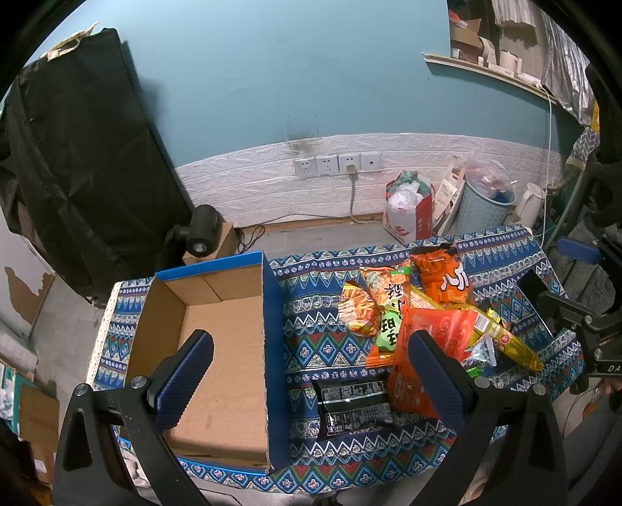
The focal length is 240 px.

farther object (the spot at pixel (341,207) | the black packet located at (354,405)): The spot at pixel (341,207)
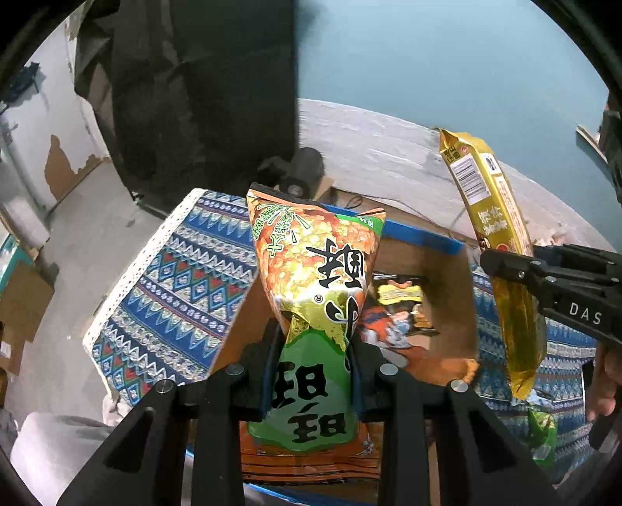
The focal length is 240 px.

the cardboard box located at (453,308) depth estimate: 24.6 centimeters
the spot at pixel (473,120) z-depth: 52.8 centimeters
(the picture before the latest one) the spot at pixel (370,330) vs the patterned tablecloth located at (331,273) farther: The patterned tablecloth located at (331,273)
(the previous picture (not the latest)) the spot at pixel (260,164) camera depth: 85.8 centimeters
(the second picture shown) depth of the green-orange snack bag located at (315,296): 9.2 centimeters
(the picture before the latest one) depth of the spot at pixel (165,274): 37.6 centimeters
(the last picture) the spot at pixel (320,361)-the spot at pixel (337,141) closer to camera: The spot at pixel (320,361)
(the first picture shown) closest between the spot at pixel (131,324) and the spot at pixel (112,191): The spot at pixel (131,324)
